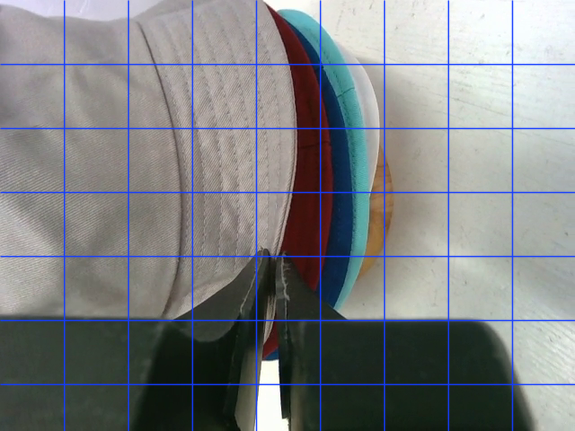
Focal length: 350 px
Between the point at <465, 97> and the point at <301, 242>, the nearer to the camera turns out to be the point at <301, 242>.
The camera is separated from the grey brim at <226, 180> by 157 mm.
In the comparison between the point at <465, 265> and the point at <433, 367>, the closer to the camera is the point at <433, 367>.
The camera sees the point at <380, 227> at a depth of 254 mm.
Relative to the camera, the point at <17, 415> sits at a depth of 28 mm.
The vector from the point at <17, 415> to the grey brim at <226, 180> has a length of 134 mm.
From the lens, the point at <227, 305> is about 88 mm away.
